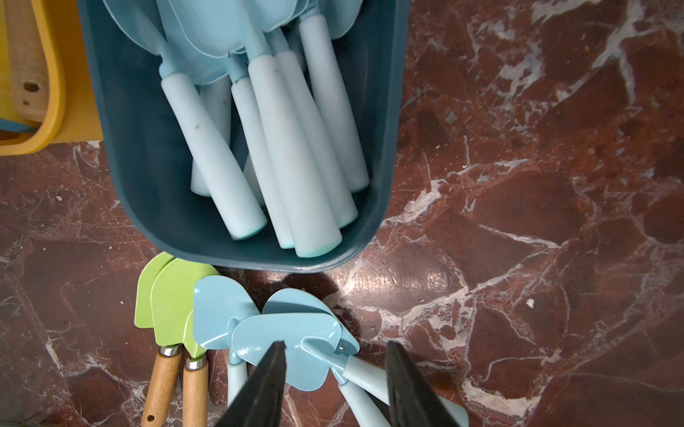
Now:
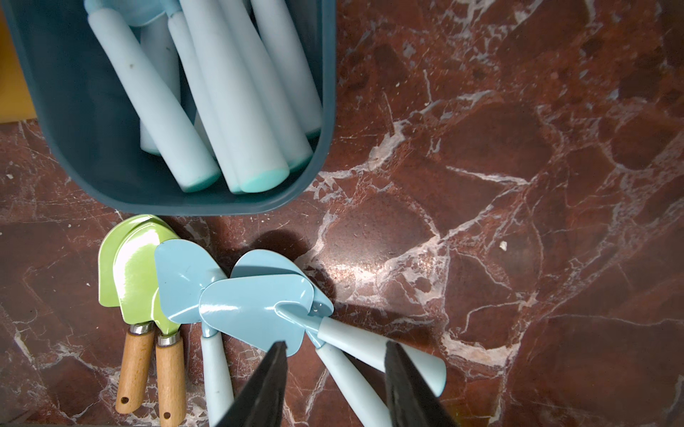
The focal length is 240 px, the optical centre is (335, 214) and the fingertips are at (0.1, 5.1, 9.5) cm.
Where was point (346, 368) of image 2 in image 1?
[368, 407]
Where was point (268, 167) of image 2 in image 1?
[326, 241]
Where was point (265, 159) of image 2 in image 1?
[324, 234]
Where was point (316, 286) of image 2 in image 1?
[343, 325]
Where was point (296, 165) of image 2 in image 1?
[343, 225]
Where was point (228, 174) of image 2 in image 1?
[281, 233]
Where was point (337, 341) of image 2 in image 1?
[361, 381]
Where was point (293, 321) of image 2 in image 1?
[319, 357]
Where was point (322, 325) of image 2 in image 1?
[348, 365]
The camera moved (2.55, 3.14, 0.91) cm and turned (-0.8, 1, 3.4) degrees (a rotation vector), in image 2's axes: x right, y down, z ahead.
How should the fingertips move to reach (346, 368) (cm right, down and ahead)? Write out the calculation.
Same point in image 1: (368, 407)
Lens distortion: small, but non-square pixels can throw off triangulation
Estimated depth ≈ 21.1 cm
Right of the camera ≈ 1.0 cm
Down from the camera ≈ 12.7 cm
From the fingertips = (right, down, depth) - fingertips = (1.0, 12.7, 21.1) - (0.1, 5.1, 9.5) = (0.9, 7.6, 11.6) cm
Between the fingers? no
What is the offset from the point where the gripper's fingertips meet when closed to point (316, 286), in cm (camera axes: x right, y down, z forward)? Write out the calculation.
Same point in image 1: (343, 325)
Lens distortion: small, but non-square pixels can throw off triangulation
Estimated depth ≈ 20.2 cm
Right of the camera ≈ -1.6 cm
Down from the camera ≈ 5.7 cm
From the fingertips = (right, down, depth) - fingertips = (-1.6, 5.7, 20.2) - (0.1, 5.1, 9.5) = (-1.7, 0.6, 10.7) cm
Between the fingers? no
